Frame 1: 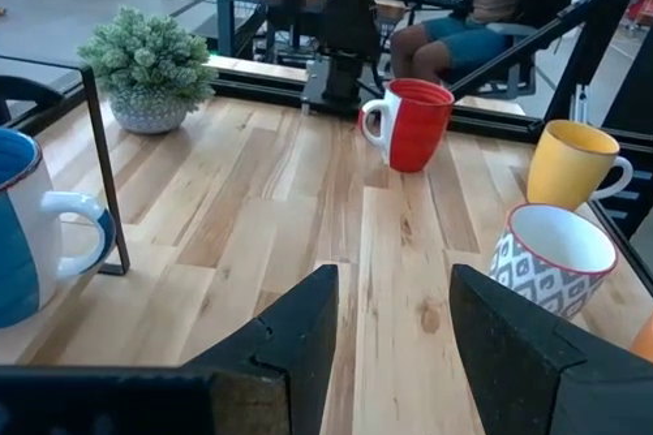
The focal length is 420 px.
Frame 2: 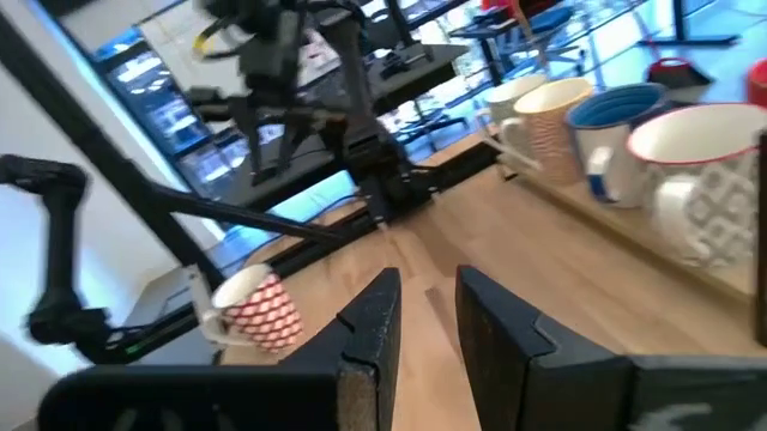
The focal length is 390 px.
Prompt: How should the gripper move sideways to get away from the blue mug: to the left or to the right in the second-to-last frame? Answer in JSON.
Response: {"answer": "right"}

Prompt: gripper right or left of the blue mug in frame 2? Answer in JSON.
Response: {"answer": "left"}

